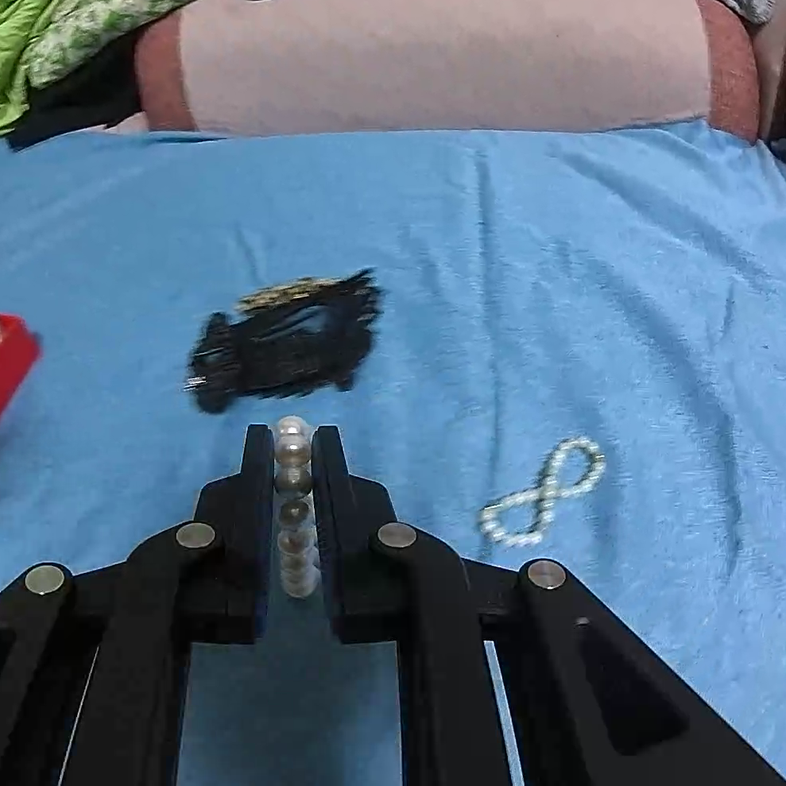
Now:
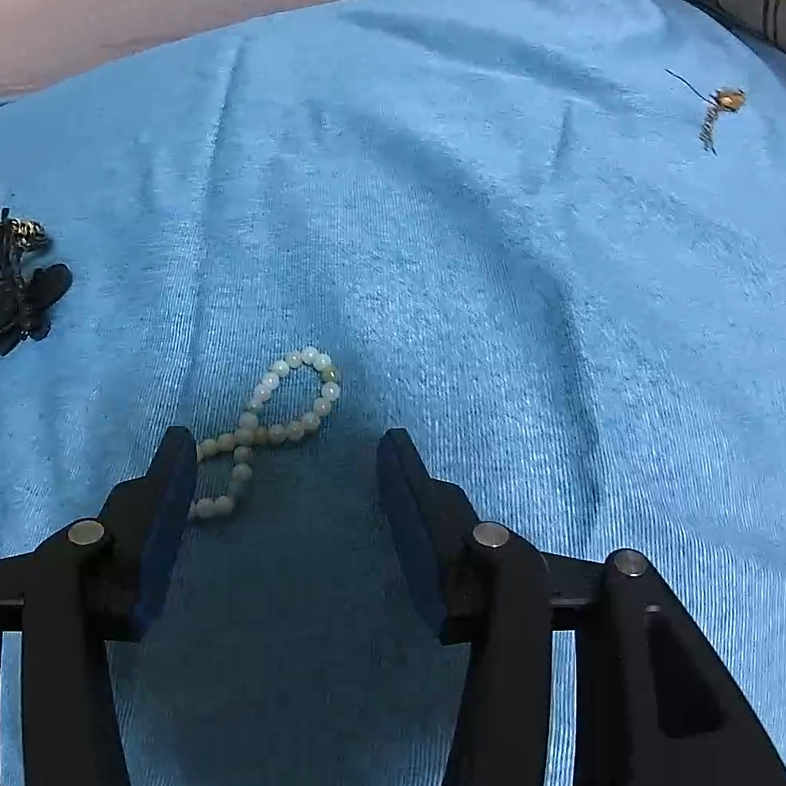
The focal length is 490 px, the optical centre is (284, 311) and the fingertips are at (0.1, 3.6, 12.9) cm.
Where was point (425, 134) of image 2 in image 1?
[646, 292]
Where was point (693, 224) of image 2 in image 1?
out of view
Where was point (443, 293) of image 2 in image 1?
[661, 414]
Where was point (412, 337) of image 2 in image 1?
[643, 440]
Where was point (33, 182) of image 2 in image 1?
[291, 237]
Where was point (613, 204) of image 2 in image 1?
[756, 366]
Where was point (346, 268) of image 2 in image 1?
[601, 385]
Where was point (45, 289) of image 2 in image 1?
[349, 348]
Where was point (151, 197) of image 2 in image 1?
[439, 290]
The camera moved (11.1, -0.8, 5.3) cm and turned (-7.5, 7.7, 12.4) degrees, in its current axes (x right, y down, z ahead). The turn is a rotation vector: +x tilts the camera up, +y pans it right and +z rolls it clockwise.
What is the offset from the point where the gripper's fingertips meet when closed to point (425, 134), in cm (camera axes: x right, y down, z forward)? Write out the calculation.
In image 1: (646, 292)
Lens distortion: too large to triangulate
Estimated depth ≈ 21.1 cm
Right of the camera ≈ 6.5 cm
Down from the camera ≈ -8.2 cm
From the fingertips = (right, down, depth) − fingertips = (6.5, -8.2, 21.1) − (0.1, 3.6, 12.9) = (6.4, -11.8, 8.2) cm
Would the fingertips close on that exact spot? no
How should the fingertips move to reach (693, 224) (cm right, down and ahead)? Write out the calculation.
In image 1: out of view, so can't triangulate
Estimated depth ≈ 14.6 cm
Right of the camera ≈ 16.7 cm
Down from the camera ≈ -3.6 cm
From the fingertips = (right, down, depth) − fingertips = (16.7, -3.6, 14.6) − (0.1, 3.6, 12.9) = (16.6, -7.2, 1.7) cm
Would the fingertips close on that exact spot? no
